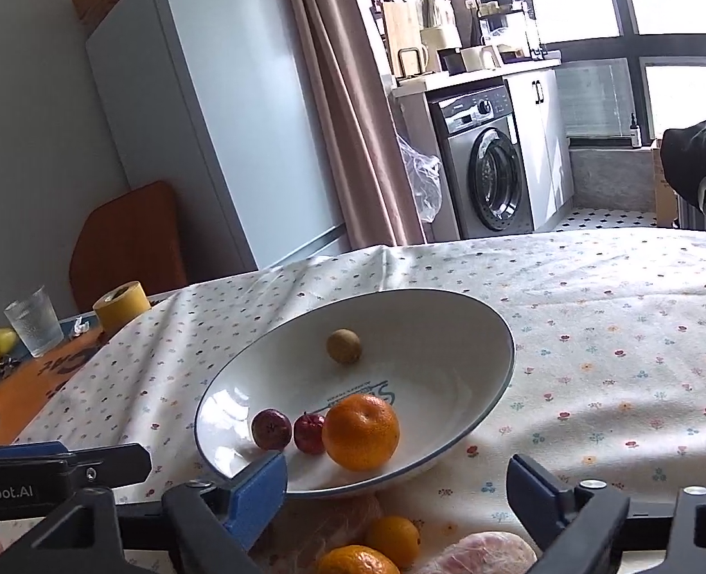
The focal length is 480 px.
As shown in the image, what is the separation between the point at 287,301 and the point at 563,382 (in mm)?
303

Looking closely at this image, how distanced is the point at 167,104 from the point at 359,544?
3.812 feet

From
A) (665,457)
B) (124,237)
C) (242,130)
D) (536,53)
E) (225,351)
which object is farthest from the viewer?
(536,53)

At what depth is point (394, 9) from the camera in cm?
156.0

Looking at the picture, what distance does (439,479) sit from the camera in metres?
0.24

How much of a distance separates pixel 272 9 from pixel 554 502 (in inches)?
52.95

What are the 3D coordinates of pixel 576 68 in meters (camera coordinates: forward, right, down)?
(2.405, 1.272, -1.335)

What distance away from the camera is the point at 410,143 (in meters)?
1.68

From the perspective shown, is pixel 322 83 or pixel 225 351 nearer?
pixel 225 351

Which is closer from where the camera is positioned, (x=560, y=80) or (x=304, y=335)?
(x=304, y=335)

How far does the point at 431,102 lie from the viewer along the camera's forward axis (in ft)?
5.31

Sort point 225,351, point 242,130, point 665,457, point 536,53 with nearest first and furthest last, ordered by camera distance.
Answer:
1. point 665,457
2. point 225,351
3. point 242,130
4. point 536,53

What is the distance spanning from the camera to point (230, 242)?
117.3cm

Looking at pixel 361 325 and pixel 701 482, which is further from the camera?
pixel 361 325

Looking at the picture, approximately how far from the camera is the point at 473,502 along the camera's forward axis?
0.715 ft

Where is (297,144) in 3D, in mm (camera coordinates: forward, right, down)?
(1248, -151, -383)

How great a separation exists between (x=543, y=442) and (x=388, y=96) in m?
1.34

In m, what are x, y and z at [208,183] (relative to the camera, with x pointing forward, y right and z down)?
(1.123, -0.354, -0.258)

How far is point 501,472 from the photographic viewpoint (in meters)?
0.23

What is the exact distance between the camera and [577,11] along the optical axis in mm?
2236

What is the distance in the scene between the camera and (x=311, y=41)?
1.20 m

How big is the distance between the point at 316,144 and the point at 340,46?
0.965ft

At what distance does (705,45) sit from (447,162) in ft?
5.64
